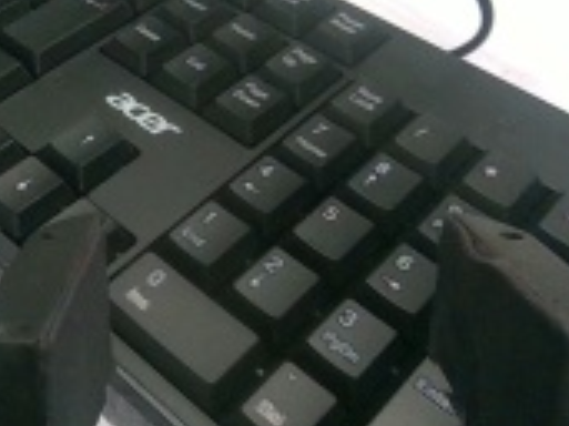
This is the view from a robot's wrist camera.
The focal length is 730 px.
The distance between the lens and the spot at pixel (x=8, y=254) is 153mm.
The keyboard at (x=171, y=131) and the spot at pixel (x=201, y=88) sit about 14mm from each other.
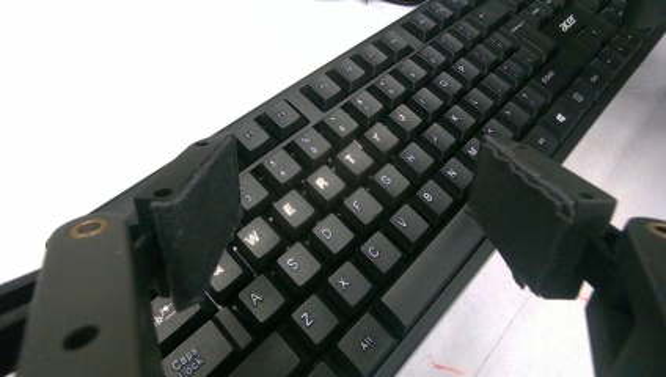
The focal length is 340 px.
The distance between the lens and the keyboard at (x=369, y=157) is 160mm.
The spot at pixel (x=476, y=32) and the keyboard at (x=369, y=157) sit about 121mm from each other.
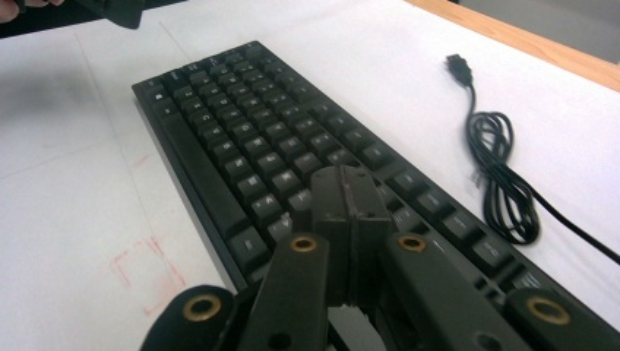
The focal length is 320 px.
The distance between the lens and the keys at (x=242, y=110) is 245mm.
The spot at pixel (x=187, y=263) and the keys at (x=242, y=110) sit about 121mm from each other.
